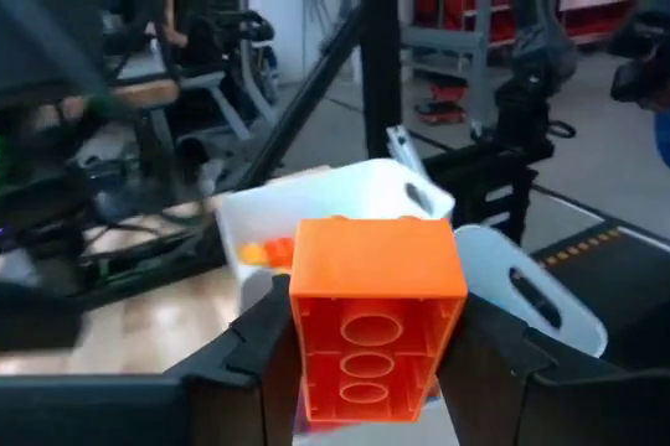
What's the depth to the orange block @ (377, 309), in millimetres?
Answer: 80mm.
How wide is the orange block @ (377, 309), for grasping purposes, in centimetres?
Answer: 3cm.
